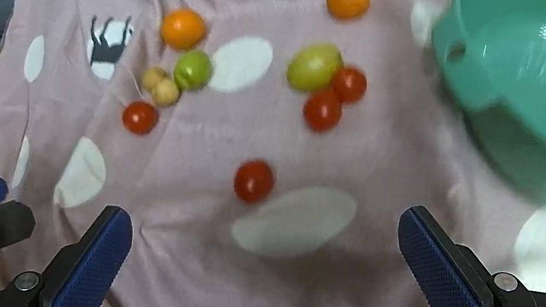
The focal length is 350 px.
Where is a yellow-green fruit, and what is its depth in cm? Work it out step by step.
Pixel: (315, 64)
Endpoints: (298, 89), (330, 43)
Apparent size = √((330 − 298)² + (89 − 43)²) = 56 px
Actual size ≈ 4.3 cm
Depth = focal length × actual size / apparent size = 350 × 4.3 / 56 = 26.9 cm
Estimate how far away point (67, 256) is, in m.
0.07
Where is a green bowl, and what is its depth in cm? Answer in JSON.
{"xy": [544, 69], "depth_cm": 21.2}
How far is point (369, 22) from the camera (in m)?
0.30
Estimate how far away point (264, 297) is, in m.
0.17
